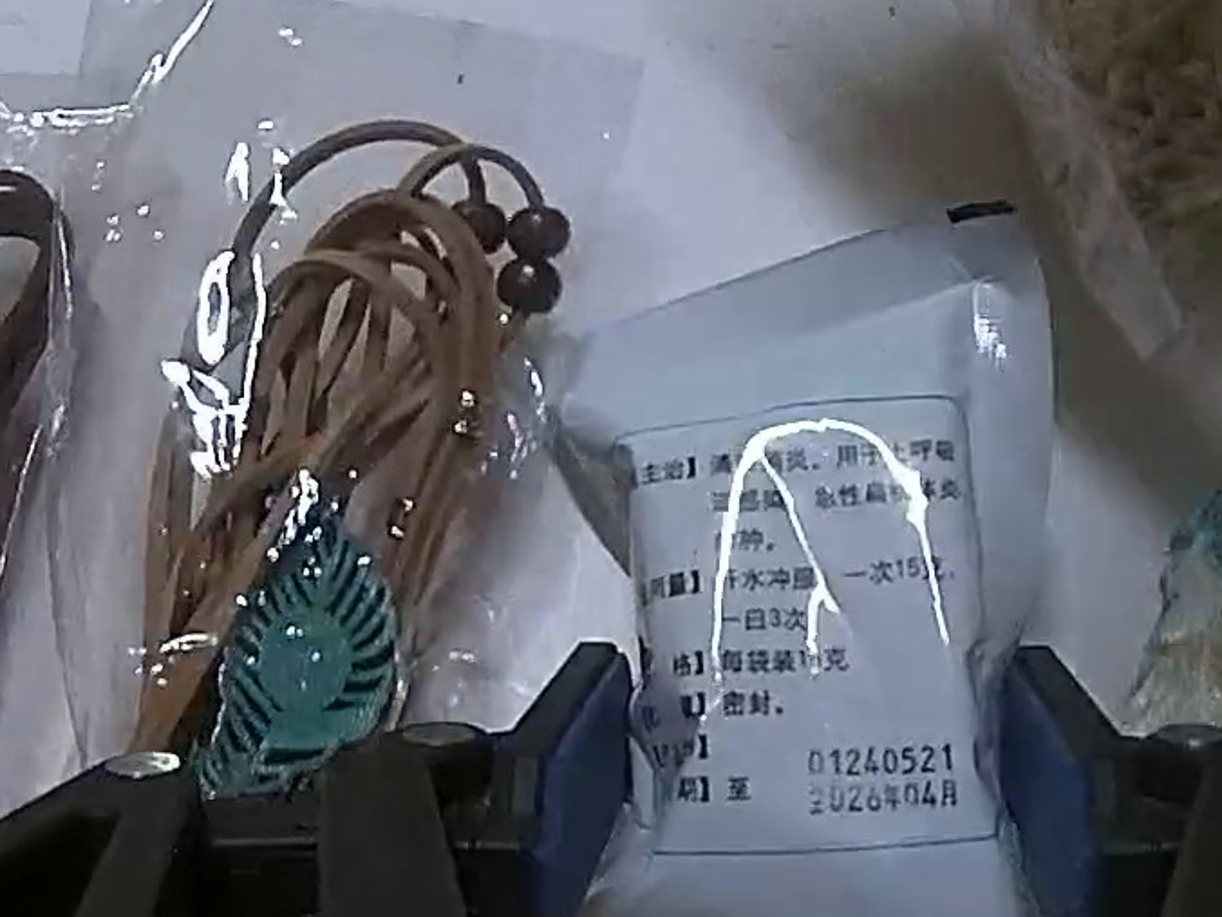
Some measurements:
Is the white medicine sachet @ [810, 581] narrow enough for the robot's fingers, which open to 2.4 cm? Reply YES or NO.
Answer:
NO.
The camera is staying still. Which way should the white printed packet move so it's centred from side to side in the photo?
Answer:
Left.
